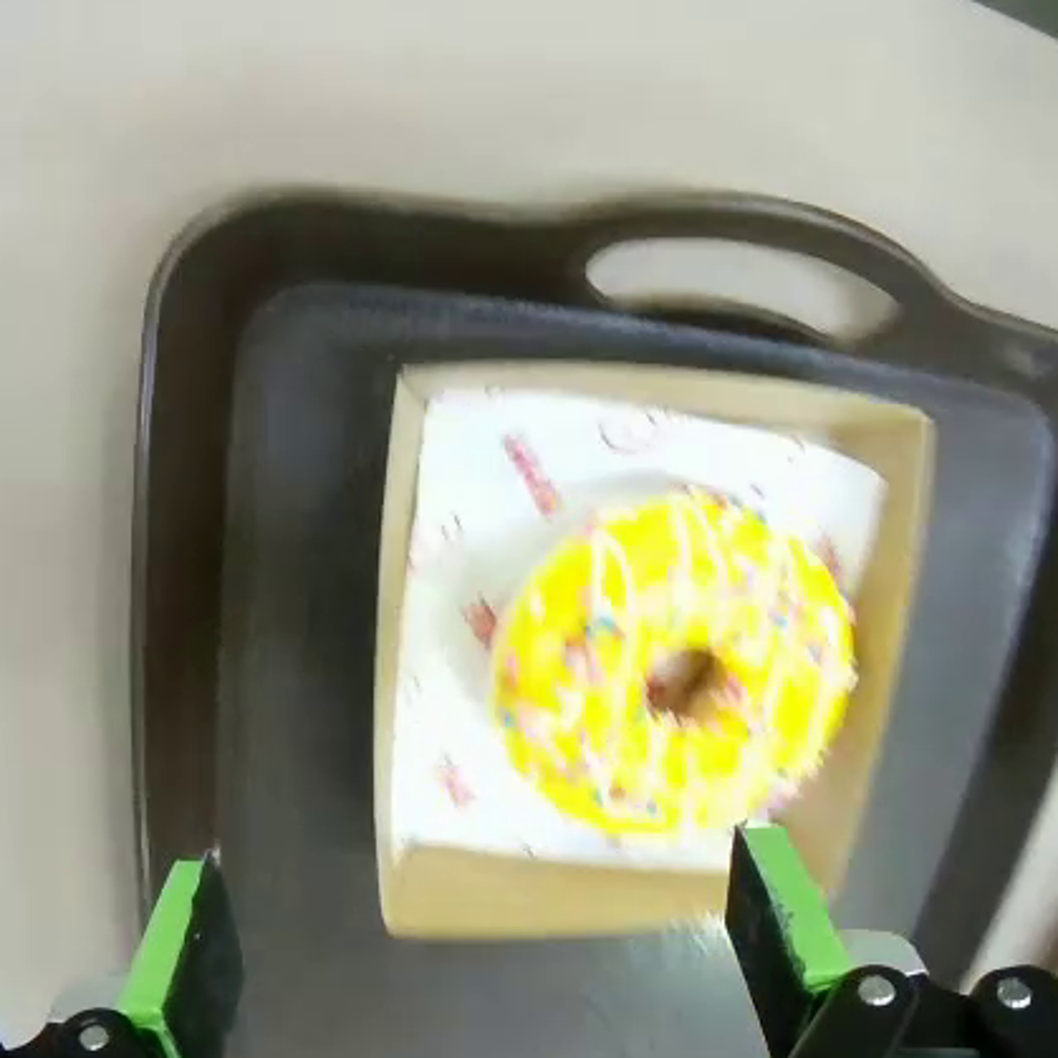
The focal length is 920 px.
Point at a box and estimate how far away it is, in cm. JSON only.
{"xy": [440, 892], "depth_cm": 23.9}
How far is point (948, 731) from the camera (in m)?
0.284
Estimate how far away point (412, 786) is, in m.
0.250
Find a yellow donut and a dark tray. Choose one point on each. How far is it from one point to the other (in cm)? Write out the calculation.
Yellow donut: pixel (675, 576), depth ≈ 20.9 cm
Dark tray: pixel (294, 301), depth ≈ 21.4 cm
Gap across the image ≈ 11.4 cm
Depth gap = 21.4 - 20.9 = 0.5 cm
Straight-line distance = √(gap across the image² + depth gap²) = √(11.4² + 0.5²) = 11.4 cm
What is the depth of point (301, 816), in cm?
25.3
